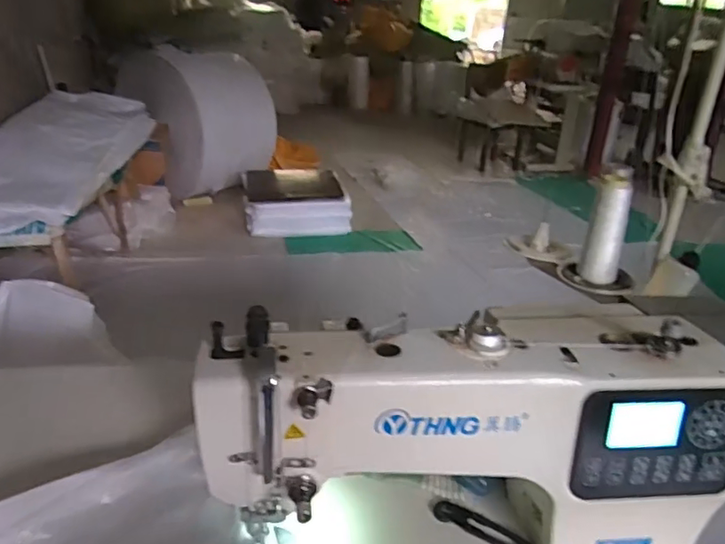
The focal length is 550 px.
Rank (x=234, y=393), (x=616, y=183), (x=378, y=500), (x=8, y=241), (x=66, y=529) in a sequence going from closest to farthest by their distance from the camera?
(x=234, y=393) → (x=66, y=529) → (x=378, y=500) → (x=616, y=183) → (x=8, y=241)

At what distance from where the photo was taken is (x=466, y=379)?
43.5cm

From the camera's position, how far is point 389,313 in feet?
9.05

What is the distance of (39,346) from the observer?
1.22 m

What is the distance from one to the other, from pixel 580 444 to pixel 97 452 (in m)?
0.56

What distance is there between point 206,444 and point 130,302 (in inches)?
100.69

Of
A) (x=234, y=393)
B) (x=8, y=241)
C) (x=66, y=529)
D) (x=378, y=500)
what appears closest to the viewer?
(x=234, y=393)

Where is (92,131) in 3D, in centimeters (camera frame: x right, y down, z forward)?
(-125.2, -65.4, 255.2)

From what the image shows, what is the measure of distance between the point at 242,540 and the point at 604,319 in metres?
0.41

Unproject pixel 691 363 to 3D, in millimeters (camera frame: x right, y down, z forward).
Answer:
(277, 77, 462)

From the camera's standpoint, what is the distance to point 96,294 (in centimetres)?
265.9

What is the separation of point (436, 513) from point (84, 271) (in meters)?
2.47

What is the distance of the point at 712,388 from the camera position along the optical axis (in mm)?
454

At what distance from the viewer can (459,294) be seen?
2.73 m

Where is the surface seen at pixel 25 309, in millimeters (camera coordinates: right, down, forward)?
(-766, 86, 1249)

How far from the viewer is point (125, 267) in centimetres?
271.7

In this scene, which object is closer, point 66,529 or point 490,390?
point 490,390

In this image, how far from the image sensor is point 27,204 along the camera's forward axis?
1.96 metres

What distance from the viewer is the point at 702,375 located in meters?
0.46

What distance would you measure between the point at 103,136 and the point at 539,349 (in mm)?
2511

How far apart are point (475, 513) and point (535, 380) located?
9.20 inches

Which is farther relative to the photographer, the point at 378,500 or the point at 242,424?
the point at 378,500

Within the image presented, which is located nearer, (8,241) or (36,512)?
(36,512)
